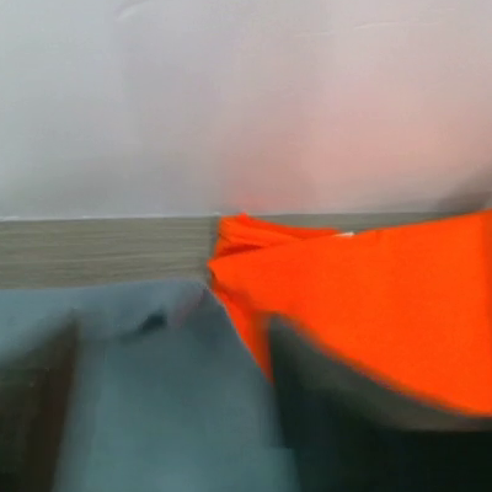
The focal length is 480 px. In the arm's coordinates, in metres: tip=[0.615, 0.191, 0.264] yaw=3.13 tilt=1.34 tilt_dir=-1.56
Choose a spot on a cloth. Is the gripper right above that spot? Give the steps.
Cloth: pixel (426, 305)
Where the gripper would land: (207, 430)
Error right in the picture ≈ 0.162 m
Error up in the picture ≈ 0.083 m
Picture right, in the arm's axes = (cos(yaw), sin(yaw)) = (cos(3.13), sin(3.13)) = (-1.000, 0.012)
Picture up, in the arm's axes = (-sin(yaw), cos(yaw)) = (-0.012, -1.000)
Move = error right × picture right + error up × picture up = 0.162 × (-1.000, 0.012) + 0.083 × (-0.012, -1.000) = (-0.163, -0.081) m
Target = tip + move = (0.615, 0.191) + (-0.163, -0.081) = (0.452, 0.110) m
Length of the move = √((-0.163)² + (-0.081)²) = 0.182 m
Lined up (within 0.02 m)? 0.182 ≥ 0.02, so no
